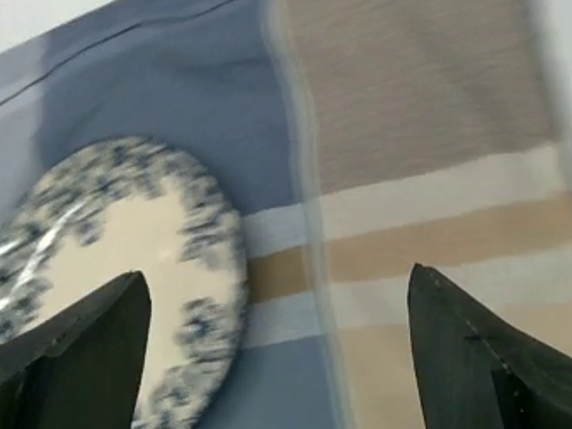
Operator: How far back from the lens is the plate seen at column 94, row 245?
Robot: 18.0 in
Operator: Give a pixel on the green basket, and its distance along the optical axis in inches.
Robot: not in view
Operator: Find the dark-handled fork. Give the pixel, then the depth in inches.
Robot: not in this picture
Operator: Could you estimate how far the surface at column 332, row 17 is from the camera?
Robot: 16.2 in
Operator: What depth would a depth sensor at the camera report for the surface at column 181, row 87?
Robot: 17.7 in
